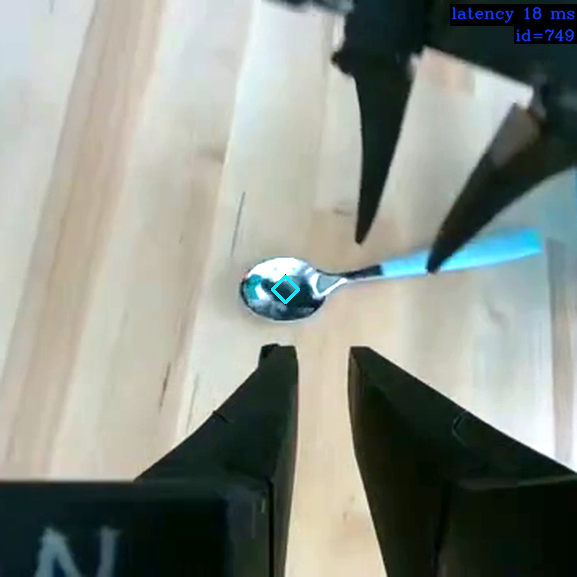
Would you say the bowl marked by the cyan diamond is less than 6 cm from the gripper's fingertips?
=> no
